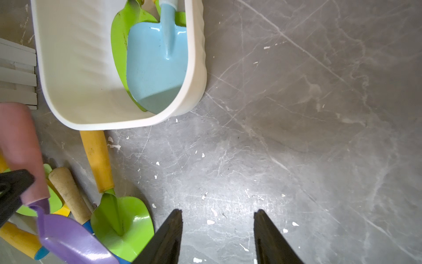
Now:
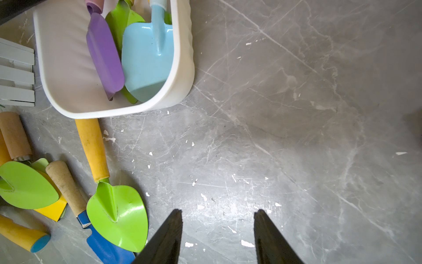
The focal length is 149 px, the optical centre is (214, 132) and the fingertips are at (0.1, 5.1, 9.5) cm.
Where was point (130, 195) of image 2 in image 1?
[135, 206]
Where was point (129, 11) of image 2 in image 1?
[140, 10]
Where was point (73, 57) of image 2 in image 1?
[74, 60]
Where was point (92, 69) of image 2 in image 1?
[95, 72]
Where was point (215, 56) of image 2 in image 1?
[229, 60]
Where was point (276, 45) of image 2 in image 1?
[298, 49]
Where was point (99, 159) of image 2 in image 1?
[103, 169]
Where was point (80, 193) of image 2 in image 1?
[84, 202]
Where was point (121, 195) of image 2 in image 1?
[127, 207]
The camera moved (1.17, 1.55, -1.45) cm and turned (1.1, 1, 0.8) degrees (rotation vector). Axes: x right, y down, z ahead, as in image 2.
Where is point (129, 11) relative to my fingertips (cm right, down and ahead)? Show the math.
Same point in image 1: (140, 10)
Lens distortion: small
Corrected for the turn = (140, 10) rotated by (-1.1, -1, -0.8) degrees = (136, 15)
Shift in x = 136 - 129 = 7 px, too small to triangulate
Depth by eye ≈ 17.1 cm
Right of the camera ≈ -9.9 cm
Down from the camera ≈ -13.1 cm
From the fingertips = (right, down, depth) - fingertips = (-9.9, -13.1, 17.1) - (0.1, 5.1, 9.5) = (-10.0, -18.2, 7.6) cm
Between the fingers? no
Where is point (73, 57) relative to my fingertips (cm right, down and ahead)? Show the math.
Same point in image 1: (74, 60)
Lens distortion: small
Corrected for the turn = (74, 60) rotated by (-1.1, -1, -0.8) degrees = (69, 64)
Shift in y = 64 - 57 = 7 px, too small to triangulate
Depth by eye ≈ 18.0 cm
Right of the camera ≈ -17.3 cm
Down from the camera ≈ -8.5 cm
From the fingertips = (right, down, depth) - fingertips = (-17.3, -8.5, 18.0) - (0.1, 5.1, 9.5) = (-17.4, -13.6, 8.5) cm
Between the fingers? no
